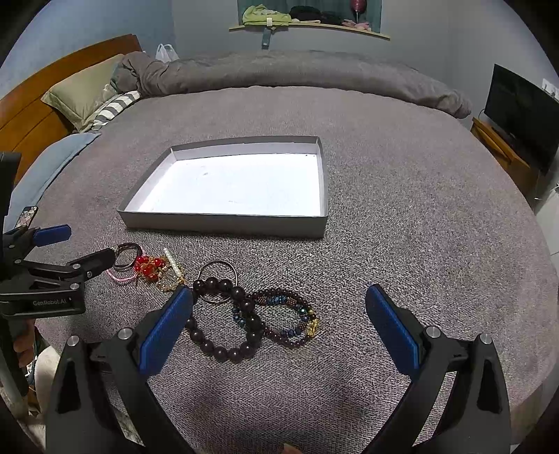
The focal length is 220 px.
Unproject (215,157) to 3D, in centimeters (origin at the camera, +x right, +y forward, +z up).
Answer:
(-11.5, 38.0, 13.5)

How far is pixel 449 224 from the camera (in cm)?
23.9

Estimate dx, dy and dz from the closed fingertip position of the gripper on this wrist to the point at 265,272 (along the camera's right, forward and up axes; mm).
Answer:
(-13, 87, -8)

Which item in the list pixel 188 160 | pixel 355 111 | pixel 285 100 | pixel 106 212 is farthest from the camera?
pixel 285 100

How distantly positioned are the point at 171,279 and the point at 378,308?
0.210 meters

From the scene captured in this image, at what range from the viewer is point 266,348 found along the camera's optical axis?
0.178 meters

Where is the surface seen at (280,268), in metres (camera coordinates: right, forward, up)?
(0.003, 0.218, -0.040)

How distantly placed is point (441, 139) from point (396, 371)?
58.3cm

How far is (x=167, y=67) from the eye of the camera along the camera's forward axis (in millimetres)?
759

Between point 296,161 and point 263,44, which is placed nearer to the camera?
point 296,161

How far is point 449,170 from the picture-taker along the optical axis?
0.330 meters

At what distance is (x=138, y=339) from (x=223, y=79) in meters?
0.923

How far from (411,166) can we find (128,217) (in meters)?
0.483

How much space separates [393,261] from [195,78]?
973 millimetres

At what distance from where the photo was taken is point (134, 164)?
40.4 centimetres

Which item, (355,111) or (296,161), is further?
(355,111)

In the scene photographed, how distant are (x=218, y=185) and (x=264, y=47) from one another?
2.186 meters

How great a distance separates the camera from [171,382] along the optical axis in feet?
0.502

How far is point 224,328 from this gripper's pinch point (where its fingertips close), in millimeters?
98

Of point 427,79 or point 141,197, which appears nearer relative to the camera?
point 141,197

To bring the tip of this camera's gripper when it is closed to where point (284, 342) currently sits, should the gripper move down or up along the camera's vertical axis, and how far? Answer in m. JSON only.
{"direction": "down", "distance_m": 0.068}

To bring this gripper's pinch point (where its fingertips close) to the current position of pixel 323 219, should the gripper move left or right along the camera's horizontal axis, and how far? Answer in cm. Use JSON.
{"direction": "right", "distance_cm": 4.7}

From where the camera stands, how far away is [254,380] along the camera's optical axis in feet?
0.526

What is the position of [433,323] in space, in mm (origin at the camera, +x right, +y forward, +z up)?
(167, 169, -102)

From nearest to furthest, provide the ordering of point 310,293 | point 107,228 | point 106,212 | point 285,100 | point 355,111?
point 310,293 → point 107,228 → point 106,212 → point 355,111 → point 285,100

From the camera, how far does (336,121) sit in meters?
0.465

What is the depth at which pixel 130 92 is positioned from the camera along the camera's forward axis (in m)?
0.797
